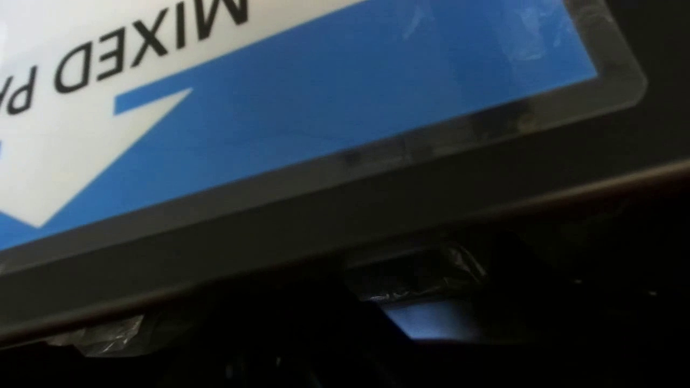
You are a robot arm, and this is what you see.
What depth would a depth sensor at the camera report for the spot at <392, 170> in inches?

In this image, the depth of the spot at <392, 170> is roughly 3.3 in.

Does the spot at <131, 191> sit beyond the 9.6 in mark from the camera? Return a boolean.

false

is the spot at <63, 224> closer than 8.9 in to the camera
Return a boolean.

true

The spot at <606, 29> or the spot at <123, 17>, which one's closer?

Looking at the spot at <123, 17> and the spot at <606, 29>, what sits nearer the lens is the spot at <606, 29>.

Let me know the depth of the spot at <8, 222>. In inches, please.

The spot at <8, 222> has a depth from the camera of 4.5 in.

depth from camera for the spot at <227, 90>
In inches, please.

The camera is separated from the spot at <227, 90> by 4.1 in.

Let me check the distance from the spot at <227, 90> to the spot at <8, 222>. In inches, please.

As the crow flies, the spot at <227, 90> to the spot at <8, 222> is 3.0 in.

